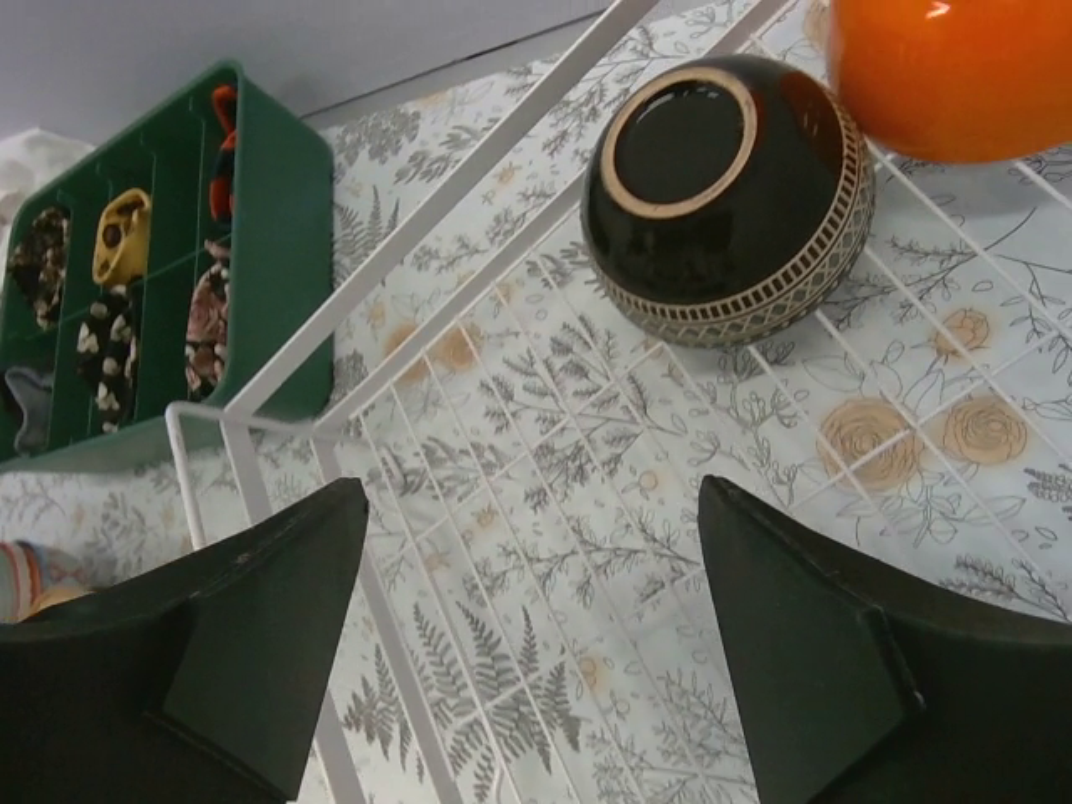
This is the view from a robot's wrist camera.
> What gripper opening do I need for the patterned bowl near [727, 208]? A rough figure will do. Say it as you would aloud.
ten centimetres
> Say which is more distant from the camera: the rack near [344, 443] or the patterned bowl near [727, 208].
the rack
